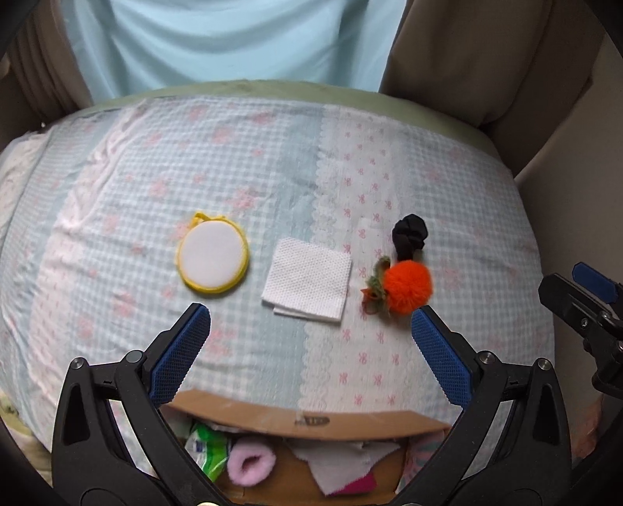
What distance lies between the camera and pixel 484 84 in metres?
0.410

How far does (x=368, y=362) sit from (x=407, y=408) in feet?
0.318

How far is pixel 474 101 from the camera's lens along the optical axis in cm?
47.5

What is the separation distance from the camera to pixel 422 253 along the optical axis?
355 mm

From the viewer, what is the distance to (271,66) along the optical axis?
66.4 centimetres

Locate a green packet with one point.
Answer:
(208, 448)

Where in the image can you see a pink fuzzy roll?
[249, 465]

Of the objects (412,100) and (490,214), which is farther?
(412,100)

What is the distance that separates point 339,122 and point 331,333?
396mm

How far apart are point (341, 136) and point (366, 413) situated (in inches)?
18.47

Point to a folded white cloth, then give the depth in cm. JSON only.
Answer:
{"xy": [308, 285], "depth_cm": 31.9}

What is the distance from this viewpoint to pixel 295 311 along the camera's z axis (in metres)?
0.301

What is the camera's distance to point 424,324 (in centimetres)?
9.6

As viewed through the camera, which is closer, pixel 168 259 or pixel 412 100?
pixel 168 259

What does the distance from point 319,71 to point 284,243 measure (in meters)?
0.676

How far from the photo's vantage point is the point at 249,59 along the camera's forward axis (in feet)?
2.072

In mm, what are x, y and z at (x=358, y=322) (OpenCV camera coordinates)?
(62, 112, 306)

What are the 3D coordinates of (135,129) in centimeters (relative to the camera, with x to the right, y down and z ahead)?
(-42.2, -26.1, 41.6)

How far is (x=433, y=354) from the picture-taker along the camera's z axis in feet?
0.273

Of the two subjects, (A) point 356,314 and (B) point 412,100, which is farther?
(B) point 412,100

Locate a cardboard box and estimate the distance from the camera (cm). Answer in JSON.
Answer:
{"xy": [296, 422], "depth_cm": 19.5}

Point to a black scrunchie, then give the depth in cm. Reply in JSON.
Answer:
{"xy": [410, 236], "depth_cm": 32.9}
